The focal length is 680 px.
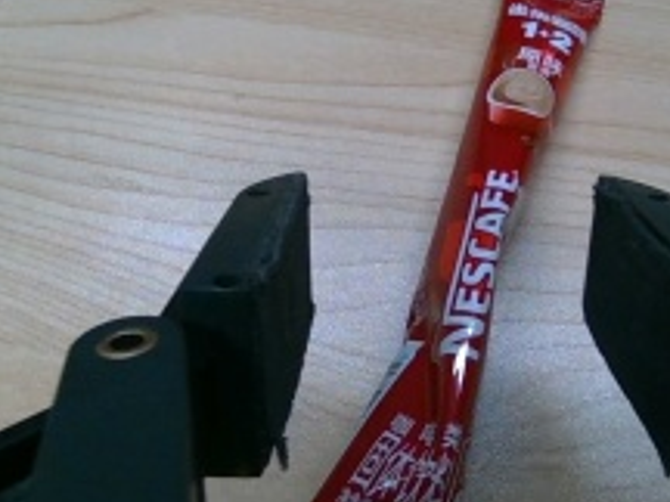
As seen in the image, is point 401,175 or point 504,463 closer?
point 504,463

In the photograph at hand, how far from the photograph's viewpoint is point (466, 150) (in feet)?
0.450

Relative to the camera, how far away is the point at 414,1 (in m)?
0.178

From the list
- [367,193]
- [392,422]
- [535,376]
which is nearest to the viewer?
[392,422]

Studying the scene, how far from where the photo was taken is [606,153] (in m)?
0.149

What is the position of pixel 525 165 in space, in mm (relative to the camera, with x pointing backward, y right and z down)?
(-130, 38, -17)

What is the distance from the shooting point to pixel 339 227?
147 mm

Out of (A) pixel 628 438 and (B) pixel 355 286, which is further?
(B) pixel 355 286

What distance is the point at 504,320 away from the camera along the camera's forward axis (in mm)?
133

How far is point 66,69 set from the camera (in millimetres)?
178

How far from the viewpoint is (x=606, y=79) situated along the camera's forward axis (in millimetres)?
159

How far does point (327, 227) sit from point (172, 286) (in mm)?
35

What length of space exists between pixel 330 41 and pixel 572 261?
0.084 metres

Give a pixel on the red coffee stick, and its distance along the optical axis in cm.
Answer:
(469,302), 11.3 cm

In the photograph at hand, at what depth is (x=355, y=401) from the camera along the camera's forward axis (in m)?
0.129

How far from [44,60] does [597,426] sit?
160 mm

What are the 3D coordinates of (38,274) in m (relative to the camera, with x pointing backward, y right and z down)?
(-0.150, -0.062, 0.005)

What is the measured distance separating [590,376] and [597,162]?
0.165 feet
